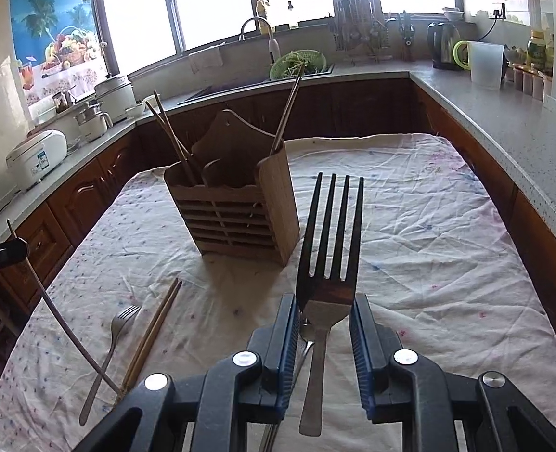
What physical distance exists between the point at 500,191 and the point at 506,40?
3.808 feet

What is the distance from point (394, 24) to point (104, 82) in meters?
1.796

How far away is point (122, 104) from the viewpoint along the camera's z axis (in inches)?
63.56

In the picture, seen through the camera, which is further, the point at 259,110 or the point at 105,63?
the point at 105,63

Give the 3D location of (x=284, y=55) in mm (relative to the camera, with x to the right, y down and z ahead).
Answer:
(9, -936, 1444)

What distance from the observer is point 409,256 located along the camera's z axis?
329mm

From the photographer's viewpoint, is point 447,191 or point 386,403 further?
point 447,191

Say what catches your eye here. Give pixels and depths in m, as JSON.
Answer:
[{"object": "steel fork", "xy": [328, 290], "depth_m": 0.114}, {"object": "holder", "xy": [238, 209], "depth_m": 0.342}]

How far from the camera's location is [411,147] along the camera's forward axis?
534 mm

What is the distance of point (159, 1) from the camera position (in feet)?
5.346

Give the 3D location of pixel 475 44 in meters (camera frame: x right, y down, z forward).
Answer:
(0.609, -0.595, 0.660)

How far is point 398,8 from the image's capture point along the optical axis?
54.75 inches

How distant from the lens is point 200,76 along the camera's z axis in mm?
1776

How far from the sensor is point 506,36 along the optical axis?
34.40 inches

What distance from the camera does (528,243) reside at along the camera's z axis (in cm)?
32.8

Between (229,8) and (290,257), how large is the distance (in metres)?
2.023

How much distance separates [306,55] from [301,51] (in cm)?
5.0

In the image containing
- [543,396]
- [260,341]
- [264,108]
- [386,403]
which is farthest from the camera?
[264,108]
